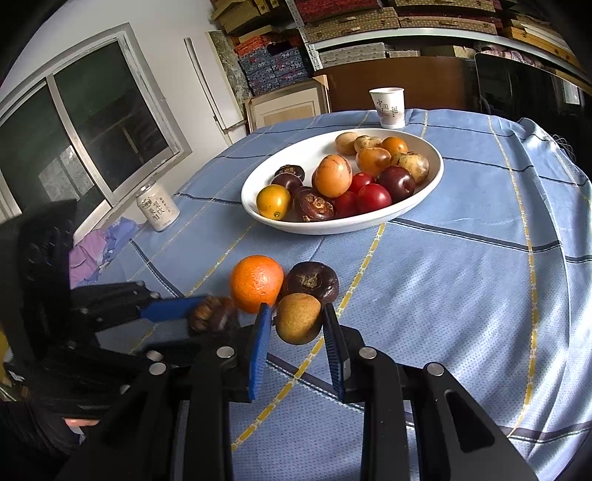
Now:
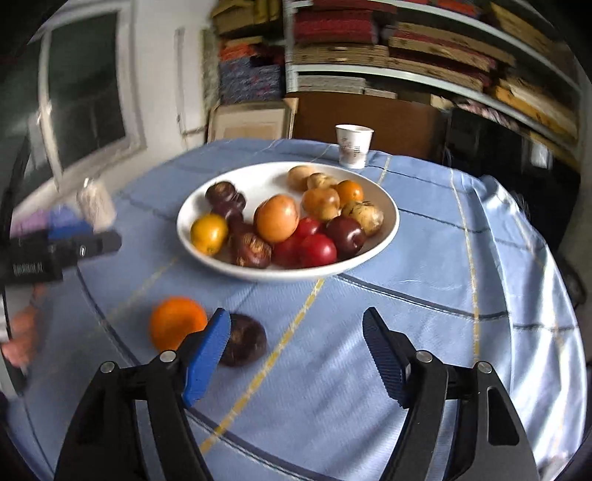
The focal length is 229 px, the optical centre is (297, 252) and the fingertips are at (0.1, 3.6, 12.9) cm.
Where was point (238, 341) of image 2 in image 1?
[313, 284]
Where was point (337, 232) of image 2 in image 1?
[389, 180]
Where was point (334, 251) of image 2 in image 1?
[388, 196]
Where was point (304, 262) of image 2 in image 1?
[363, 209]
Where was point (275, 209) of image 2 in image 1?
[329, 167]
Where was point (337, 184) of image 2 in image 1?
[381, 142]
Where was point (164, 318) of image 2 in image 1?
[243, 276]
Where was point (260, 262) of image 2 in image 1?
[324, 216]
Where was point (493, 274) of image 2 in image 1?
[540, 207]
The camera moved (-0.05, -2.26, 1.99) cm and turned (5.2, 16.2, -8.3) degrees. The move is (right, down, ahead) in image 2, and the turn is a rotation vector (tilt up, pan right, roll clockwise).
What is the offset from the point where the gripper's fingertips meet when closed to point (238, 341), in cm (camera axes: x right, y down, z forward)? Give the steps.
Match in image 1: (313, 284)
Lens distortion: too large to triangulate
Depth by eye ≈ 14.2 cm
Right of the camera ≈ -4.0 cm
Down from the camera ≈ 6.0 cm
From the fingertips = (right, down, depth) - fingertips = (-4.0, 6.0, 14.2) - (0.1, 3.6, 12.9) = (-4.1, 2.4, 1.3) cm
Between the fingers? no
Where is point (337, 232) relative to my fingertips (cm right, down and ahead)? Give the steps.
Match in image 1: (389, 180)
Lens distortion: too large to triangulate
Depth by eye ≈ 19.9 cm
Right of the camera = (x - centre x) * depth / focal length = (337 - 297) * 19.9 / 229 = 3.5 cm
Down from the camera = (y - centre y) * depth / focal length = (232 - 252) * 19.9 / 229 = -1.7 cm
From the fingertips = (right, down, depth) - fingertips = (3.5, -1.7, 19.9) - (0.1, 3.6, 12.9) = (3.4, -5.3, 7.0) cm
Between the fingers? no
